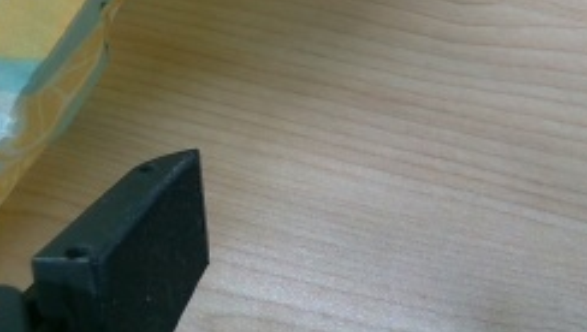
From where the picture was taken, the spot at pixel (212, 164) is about 0.158 metres away.
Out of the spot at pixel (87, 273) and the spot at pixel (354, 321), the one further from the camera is the spot at pixel (354, 321).
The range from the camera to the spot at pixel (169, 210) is 0.086 metres.
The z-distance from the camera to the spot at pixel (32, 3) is 0.128 metres.
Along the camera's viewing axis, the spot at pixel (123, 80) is 0.177 metres out.
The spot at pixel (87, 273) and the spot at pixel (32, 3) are 0.089 metres apart.
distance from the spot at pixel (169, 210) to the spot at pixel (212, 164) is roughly 0.073 metres
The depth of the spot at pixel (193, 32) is 0.184 metres.
